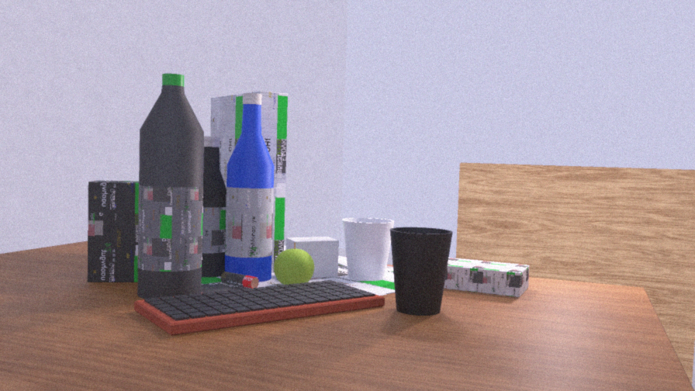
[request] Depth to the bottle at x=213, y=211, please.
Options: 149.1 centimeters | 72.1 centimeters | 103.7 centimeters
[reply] 103.7 centimeters
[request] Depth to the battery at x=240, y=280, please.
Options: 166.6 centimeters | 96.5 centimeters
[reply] 96.5 centimeters
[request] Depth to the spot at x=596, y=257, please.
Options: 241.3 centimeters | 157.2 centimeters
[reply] 241.3 centimeters
